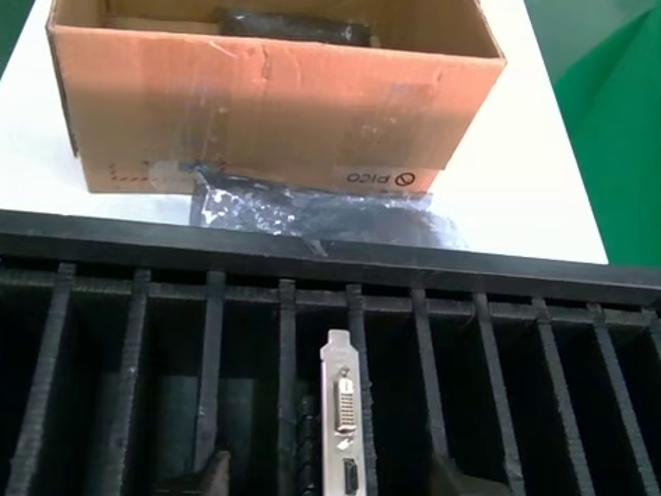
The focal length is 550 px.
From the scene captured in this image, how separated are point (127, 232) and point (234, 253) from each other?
0.052 metres

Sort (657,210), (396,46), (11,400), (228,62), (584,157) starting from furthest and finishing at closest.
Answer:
(584,157) → (657,210) → (396,46) → (228,62) → (11,400)

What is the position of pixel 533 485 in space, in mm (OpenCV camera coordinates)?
(116, 136, 316)

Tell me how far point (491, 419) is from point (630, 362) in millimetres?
115

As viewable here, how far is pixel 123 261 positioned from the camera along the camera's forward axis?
266 millimetres

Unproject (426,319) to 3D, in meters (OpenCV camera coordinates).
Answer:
(0.054, 0.041, 0.315)

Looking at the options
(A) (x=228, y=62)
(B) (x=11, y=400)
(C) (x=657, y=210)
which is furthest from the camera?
(C) (x=657, y=210)

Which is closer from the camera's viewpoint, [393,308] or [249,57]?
[393,308]

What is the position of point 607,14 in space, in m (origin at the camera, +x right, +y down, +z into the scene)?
(1.120, -0.947, 2.287)

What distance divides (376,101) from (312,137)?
0.195 feet

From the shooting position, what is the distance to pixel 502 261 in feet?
1.075

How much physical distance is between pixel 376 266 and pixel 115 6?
462 millimetres

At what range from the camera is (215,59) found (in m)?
0.363

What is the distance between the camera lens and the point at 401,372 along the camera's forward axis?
32.1 cm

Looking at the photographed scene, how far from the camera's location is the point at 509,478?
0.924ft

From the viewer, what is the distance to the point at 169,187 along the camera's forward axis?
468mm

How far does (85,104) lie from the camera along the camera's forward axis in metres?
0.378

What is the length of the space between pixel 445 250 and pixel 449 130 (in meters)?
0.172

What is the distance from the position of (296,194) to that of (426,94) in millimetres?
139

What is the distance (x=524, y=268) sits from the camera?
0.329 meters

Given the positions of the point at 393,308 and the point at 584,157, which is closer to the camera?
the point at 393,308

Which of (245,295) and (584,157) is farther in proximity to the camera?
(584,157)

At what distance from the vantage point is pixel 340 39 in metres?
0.606
